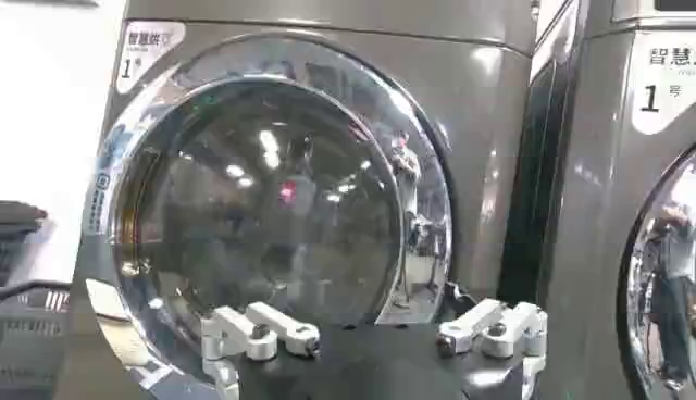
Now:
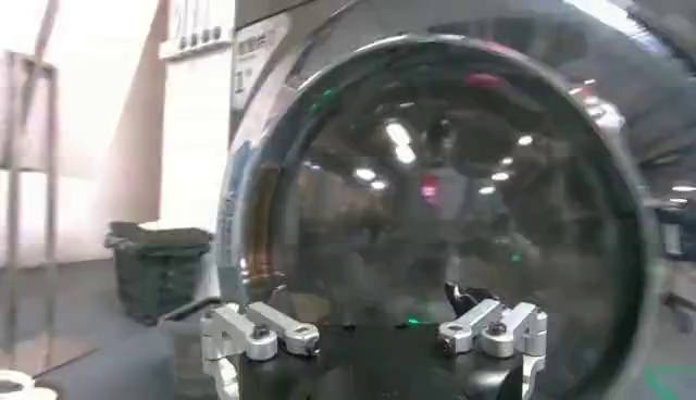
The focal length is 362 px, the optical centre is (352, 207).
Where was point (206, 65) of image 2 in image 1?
[58, 19]
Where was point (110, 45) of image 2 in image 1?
out of view
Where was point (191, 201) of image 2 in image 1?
[18, 171]
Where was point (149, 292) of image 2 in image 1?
out of view
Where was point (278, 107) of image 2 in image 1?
[167, 104]
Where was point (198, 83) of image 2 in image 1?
[45, 35]
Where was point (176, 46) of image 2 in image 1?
out of view
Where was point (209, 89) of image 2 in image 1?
[60, 47]
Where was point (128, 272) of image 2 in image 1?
out of view
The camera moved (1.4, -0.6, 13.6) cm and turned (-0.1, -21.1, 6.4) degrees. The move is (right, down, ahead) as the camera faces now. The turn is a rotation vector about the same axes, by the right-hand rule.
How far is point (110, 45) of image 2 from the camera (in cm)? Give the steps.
Same point in image 1: out of view, so can't triangulate
Depth ≈ 136.8 cm
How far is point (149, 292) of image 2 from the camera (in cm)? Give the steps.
Same point in image 1: out of view, so can't triangulate
Depth ≈ 150.5 cm
